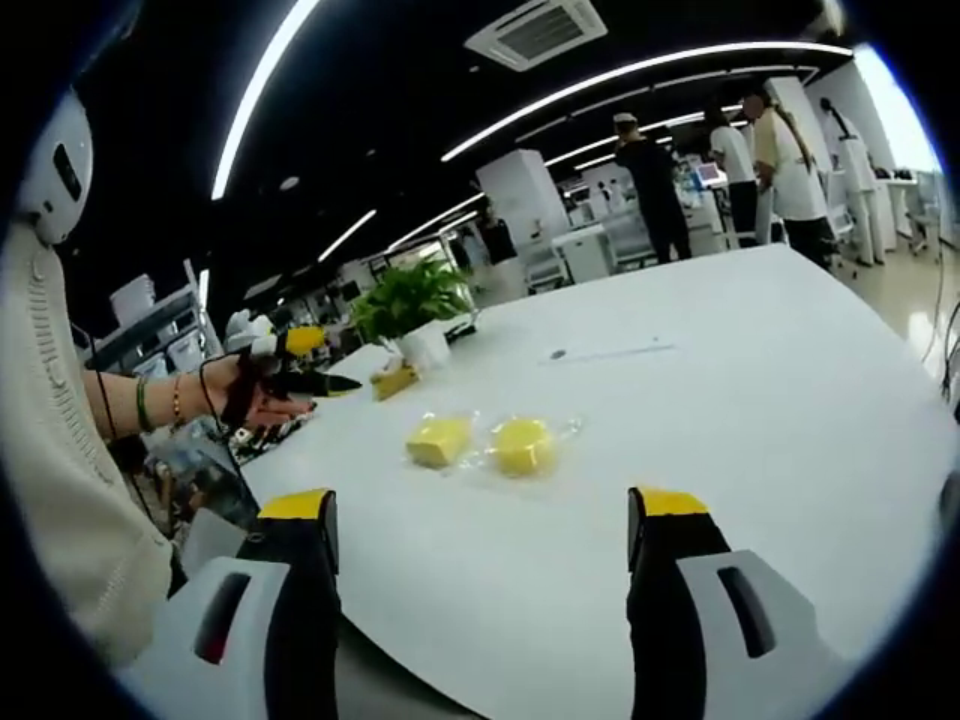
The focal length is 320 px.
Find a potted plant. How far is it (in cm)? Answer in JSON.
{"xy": [401, 311], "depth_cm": 81.8}
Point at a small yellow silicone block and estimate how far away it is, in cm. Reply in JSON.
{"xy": [441, 438], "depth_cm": 46.4}
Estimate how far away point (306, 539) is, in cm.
6.9
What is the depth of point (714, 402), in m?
0.319
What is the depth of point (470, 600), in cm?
23.1
